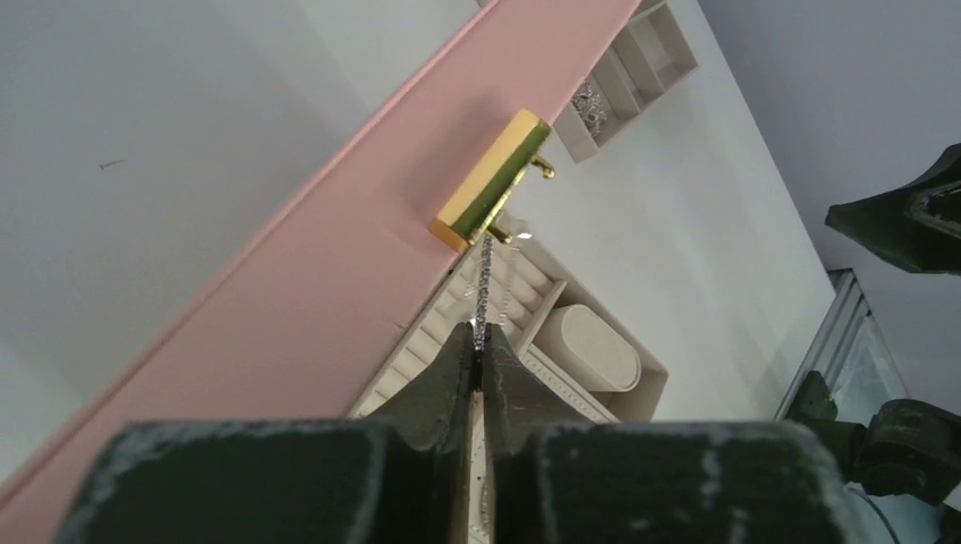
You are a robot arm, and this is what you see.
1. How wide is the oval cushion where the fingers would close on it? A rough figure will do.
4 centimetres
